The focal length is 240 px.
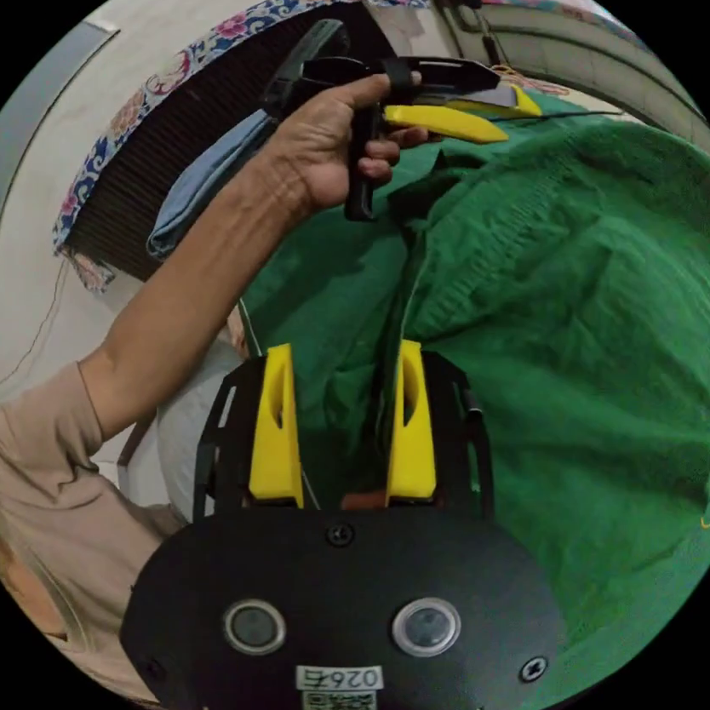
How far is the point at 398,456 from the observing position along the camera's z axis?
0.07 meters

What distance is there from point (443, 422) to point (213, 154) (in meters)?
0.57

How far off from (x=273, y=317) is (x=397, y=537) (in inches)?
12.22

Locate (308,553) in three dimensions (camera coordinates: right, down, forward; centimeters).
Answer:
(-1.0, 4.3, 4.1)

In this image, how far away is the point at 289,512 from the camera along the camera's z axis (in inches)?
1.91

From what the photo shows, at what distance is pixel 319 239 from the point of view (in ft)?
1.12

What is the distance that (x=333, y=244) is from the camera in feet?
1.05

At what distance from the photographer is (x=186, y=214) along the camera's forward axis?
12.05 inches

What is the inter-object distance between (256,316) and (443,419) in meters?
0.32

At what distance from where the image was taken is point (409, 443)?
0.238 feet

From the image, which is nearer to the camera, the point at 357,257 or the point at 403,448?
the point at 403,448

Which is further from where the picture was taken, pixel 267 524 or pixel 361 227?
pixel 361 227

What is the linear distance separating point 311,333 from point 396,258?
13.2 cm

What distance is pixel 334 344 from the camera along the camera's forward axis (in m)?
0.25

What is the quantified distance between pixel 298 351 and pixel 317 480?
0.14 meters

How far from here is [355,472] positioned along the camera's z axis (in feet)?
0.66

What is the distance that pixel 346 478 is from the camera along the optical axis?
0.20 metres

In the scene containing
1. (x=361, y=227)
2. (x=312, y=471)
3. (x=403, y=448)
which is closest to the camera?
(x=403, y=448)

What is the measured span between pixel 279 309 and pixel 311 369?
0.11 meters

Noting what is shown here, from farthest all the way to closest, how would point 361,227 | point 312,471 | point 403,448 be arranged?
point 361,227 > point 312,471 > point 403,448

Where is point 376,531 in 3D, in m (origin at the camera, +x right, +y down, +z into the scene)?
(0.005, 0.040, 0.045)

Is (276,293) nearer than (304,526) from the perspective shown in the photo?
No

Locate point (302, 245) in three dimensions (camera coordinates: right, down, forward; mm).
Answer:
(-83, -173, 352)
